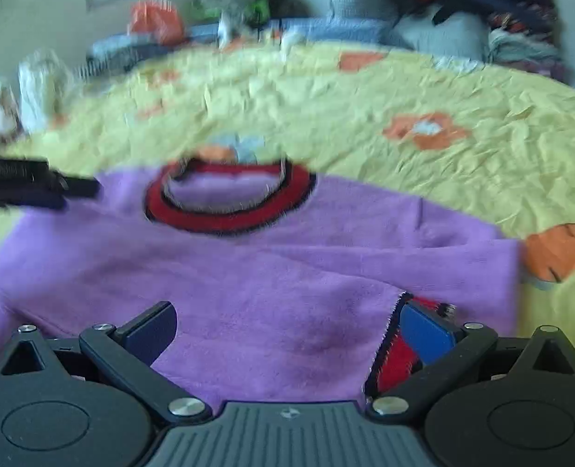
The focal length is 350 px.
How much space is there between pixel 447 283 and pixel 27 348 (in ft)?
0.640

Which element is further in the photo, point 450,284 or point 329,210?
point 329,210

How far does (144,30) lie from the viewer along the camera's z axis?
4.384ft

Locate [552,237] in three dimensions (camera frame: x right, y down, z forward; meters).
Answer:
(0.193, 0.004, 0.200)

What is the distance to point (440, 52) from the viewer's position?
149.5 cm

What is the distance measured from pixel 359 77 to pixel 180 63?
1.589 ft

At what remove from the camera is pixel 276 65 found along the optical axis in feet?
2.055

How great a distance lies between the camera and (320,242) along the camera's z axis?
0.233 metres

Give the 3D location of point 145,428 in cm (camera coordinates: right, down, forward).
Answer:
(-2.4, 3.3, 4.9)

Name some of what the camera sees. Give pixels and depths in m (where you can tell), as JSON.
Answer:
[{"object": "yellow bedspread", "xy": [455, 89], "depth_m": 0.434}, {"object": "small purple sweater", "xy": [274, 278], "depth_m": 0.212}, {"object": "red cuff", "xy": [395, 353]}]

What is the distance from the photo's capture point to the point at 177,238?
10.06 inches

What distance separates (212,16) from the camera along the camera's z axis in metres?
2.019

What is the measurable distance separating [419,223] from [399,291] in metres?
0.070

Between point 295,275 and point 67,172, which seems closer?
point 295,275

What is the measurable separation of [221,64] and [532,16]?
5.570 ft

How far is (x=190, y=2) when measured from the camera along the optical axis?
212.3 cm

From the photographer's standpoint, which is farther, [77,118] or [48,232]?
[77,118]

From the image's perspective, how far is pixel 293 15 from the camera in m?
2.441
